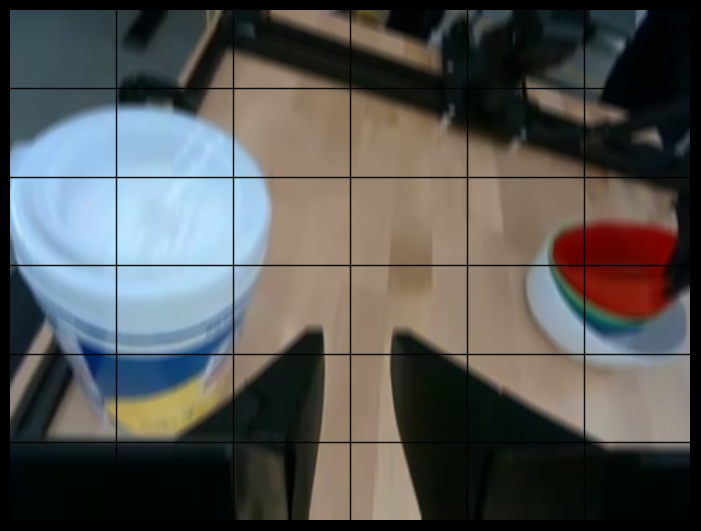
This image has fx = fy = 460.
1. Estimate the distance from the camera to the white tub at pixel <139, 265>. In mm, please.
165 mm
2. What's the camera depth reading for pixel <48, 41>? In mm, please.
1713 mm
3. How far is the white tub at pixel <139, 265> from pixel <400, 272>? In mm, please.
338 mm
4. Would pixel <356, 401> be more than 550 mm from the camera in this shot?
nope
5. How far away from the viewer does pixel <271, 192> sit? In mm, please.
484 mm
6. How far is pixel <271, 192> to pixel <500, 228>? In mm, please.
277 mm
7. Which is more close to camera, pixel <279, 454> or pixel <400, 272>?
pixel <279, 454>
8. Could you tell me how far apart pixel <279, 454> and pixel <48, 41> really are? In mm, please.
2229 mm
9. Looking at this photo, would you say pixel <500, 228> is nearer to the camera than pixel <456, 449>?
nope
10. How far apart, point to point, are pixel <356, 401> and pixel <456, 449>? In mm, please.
329 mm
